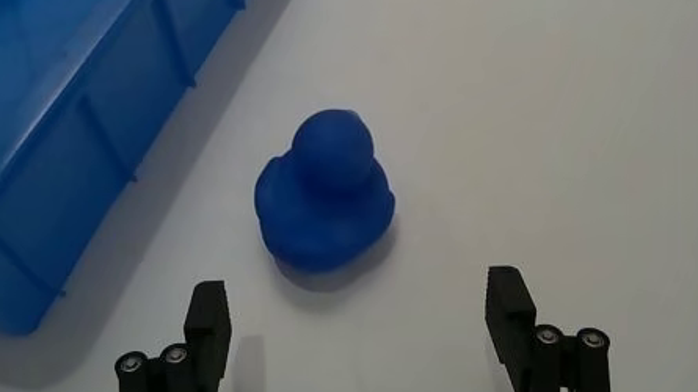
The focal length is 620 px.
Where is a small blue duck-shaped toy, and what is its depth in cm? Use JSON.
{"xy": [328, 199], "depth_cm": 19.9}
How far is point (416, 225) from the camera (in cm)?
22.8
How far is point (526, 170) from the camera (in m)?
0.242
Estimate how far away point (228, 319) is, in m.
0.170
